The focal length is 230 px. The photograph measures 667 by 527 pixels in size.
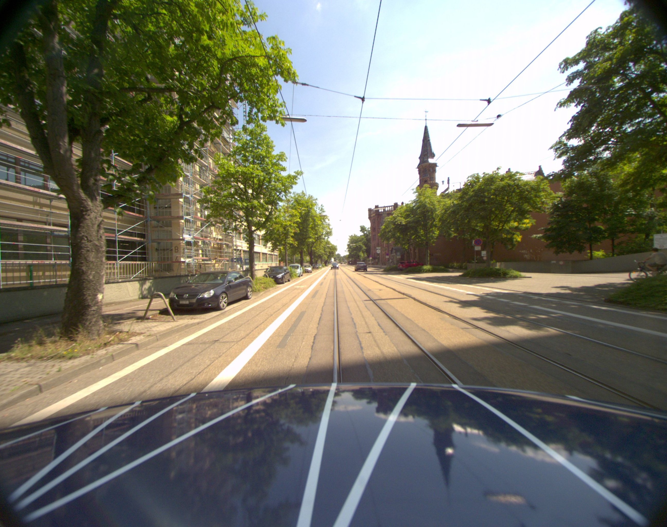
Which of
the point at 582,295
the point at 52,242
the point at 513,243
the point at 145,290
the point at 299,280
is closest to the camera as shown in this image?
the point at 582,295

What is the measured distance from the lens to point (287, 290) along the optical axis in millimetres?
15244

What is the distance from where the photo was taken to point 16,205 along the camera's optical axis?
43.4ft

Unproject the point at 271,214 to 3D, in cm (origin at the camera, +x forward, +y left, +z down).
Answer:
(1517, 413, -331)

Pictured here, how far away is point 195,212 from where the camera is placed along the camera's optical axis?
82.1 feet

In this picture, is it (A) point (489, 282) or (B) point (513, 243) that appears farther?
(B) point (513, 243)

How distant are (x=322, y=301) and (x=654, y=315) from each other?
9.80 metres

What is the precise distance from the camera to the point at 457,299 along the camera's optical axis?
950 centimetres

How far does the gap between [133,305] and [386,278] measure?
17.5 metres

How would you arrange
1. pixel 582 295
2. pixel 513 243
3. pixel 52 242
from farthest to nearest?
pixel 513 243 → pixel 52 242 → pixel 582 295

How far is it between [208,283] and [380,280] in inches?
538

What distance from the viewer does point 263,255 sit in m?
59.0

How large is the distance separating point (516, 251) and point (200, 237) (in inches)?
1714

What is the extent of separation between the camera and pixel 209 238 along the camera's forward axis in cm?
2761

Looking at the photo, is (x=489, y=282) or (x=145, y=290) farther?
(x=489, y=282)

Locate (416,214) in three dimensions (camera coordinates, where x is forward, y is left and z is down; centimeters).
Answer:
(2980, -1035, -655)

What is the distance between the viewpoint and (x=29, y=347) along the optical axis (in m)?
4.77

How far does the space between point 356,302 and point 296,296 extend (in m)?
3.81

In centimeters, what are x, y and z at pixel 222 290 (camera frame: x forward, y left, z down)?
(869, 415, 89)

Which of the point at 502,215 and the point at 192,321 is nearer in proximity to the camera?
the point at 192,321

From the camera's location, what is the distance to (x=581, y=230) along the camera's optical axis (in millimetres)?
26371

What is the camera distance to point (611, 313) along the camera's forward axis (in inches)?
258

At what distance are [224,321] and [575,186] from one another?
34.3 meters
